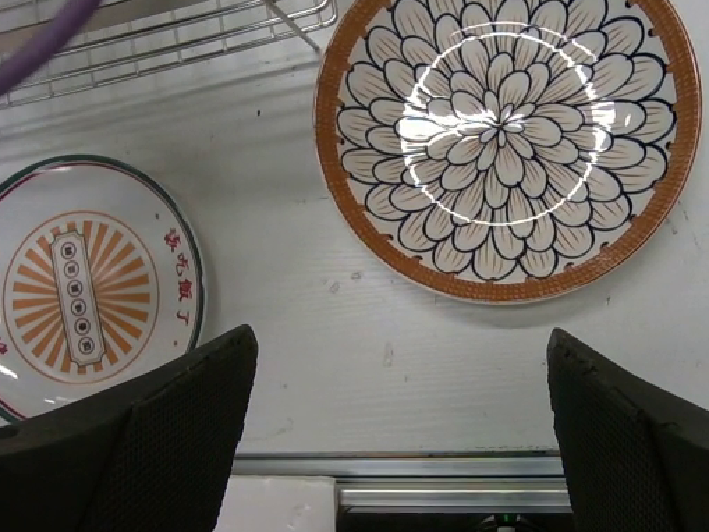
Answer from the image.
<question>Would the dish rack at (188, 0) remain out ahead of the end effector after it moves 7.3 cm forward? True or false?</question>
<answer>true</answer>
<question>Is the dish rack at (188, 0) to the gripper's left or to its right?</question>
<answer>left</answer>
